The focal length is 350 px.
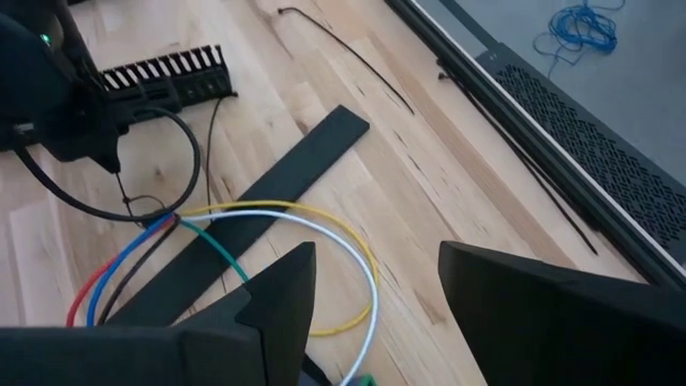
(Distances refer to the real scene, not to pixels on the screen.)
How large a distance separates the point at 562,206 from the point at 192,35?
56.7 centimetres

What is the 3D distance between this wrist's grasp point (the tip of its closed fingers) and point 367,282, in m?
0.271

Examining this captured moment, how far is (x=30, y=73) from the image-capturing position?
23.2 centimetres

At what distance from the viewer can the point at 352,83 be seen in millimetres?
485

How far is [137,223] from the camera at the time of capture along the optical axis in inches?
15.65

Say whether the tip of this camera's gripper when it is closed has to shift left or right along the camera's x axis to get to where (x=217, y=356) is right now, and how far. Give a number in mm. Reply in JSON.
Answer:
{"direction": "left", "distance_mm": 26}

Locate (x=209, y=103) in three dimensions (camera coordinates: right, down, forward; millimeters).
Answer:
(-185, -126, 474)

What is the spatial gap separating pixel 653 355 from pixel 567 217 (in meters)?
0.418

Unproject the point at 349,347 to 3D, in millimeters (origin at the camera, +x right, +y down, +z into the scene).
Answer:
(6, 151, 343)

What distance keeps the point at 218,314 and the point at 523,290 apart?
58 mm

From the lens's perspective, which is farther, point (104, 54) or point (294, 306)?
point (104, 54)

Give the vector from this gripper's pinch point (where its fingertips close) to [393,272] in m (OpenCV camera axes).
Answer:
(0.043, 0.065, 0.264)

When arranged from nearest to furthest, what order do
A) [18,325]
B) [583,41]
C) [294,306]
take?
1. [294,306]
2. [18,325]
3. [583,41]

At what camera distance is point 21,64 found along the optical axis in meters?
0.226

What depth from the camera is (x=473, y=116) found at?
0.457 m

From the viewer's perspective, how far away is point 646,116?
1492 mm

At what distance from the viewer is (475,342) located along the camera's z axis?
85 millimetres

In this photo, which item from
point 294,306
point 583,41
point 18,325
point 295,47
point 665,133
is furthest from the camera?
point 583,41

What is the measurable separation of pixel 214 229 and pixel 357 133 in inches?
8.19

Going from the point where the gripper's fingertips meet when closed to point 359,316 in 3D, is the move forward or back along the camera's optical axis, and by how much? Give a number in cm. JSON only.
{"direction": "forward", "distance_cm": 24.5}

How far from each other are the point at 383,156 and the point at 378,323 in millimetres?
197

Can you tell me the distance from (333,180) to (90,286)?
11.40 inches

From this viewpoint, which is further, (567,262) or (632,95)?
(632,95)

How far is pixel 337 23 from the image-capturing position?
21.07 inches

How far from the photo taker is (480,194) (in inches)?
16.15

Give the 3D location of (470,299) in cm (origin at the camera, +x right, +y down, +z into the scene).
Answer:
(3.2, 2.6, 8.7)

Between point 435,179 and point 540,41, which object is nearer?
point 435,179
